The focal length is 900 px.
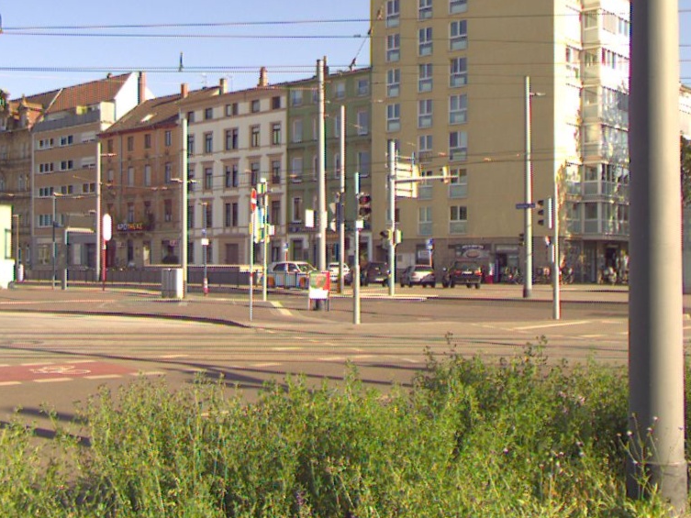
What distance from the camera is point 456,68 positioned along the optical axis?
2951 inches

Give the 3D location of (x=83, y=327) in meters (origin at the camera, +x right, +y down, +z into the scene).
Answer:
(-5.46, 1.37, 18.25)

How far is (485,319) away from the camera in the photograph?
22.1 metres

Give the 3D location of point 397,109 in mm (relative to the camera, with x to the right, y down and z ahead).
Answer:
(3970, -11493, 73214)

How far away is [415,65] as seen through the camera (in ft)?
238

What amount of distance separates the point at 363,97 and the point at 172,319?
5679 cm

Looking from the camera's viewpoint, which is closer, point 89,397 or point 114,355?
point 89,397

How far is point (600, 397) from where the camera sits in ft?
23.5

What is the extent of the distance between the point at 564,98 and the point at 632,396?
2585 inches

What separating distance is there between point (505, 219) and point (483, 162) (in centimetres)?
445

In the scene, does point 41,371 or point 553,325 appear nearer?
point 41,371

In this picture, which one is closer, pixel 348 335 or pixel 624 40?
pixel 624 40

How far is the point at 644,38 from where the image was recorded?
17.2ft

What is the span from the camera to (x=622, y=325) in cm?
531

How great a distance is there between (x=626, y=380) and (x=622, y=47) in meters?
1.82

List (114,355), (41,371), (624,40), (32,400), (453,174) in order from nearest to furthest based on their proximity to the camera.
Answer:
(624,40)
(32,400)
(41,371)
(114,355)
(453,174)

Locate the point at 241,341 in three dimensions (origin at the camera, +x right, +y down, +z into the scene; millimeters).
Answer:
(-1855, 1399, 15908)

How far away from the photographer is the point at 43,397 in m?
9.30

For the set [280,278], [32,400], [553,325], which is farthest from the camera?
[280,278]

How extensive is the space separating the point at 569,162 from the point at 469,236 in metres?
8.91

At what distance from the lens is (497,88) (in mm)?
67990

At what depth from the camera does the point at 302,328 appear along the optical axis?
1903 cm

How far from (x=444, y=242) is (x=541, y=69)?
14.0 metres
